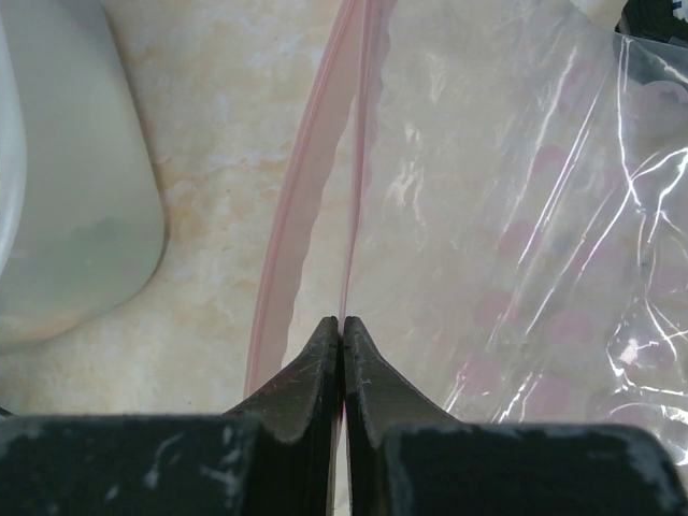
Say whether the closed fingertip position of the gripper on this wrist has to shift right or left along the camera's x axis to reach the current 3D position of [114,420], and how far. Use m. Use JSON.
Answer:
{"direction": "left", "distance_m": 0.016}

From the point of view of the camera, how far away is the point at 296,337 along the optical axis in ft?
1.096

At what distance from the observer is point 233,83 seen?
0.371 meters

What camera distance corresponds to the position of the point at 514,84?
29.7 cm

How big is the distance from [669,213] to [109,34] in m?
0.444

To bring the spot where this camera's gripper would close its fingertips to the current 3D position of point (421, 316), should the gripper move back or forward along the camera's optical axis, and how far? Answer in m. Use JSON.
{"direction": "forward", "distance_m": 0.156}

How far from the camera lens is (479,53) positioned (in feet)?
1.004

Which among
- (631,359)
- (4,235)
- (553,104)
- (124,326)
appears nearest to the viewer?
(4,235)

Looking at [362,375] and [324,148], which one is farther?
[324,148]

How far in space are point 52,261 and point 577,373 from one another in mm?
315

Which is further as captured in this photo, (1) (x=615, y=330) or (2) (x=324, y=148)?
(2) (x=324, y=148)

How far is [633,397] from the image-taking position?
0.259 meters

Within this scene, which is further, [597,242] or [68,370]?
[68,370]

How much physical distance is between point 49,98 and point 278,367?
22.2 cm

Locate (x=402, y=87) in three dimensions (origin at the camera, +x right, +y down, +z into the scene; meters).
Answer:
(0.041, -0.118, 0.323)

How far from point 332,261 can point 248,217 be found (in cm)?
7.7

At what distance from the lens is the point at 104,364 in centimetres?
39.2

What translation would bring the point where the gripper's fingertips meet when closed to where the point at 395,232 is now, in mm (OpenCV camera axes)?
(35, -39, 167)

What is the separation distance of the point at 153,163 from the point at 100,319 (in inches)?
5.49

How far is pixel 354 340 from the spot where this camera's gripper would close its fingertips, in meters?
0.027

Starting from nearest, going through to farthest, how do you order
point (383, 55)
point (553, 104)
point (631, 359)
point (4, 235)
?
1. point (4, 235)
2. point (631, 359)
3. point (553, 104)
4. point (383, 55)

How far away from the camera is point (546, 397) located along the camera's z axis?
0.275 meters

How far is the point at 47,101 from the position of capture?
27.1cm

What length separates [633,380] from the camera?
0.852ft

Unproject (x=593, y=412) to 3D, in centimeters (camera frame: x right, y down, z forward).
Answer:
(14.6, 9.0, 26.5)

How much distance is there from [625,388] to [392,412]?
0.801ft

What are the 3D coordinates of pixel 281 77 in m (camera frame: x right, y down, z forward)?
(-0.048, -0.138, 0.357)
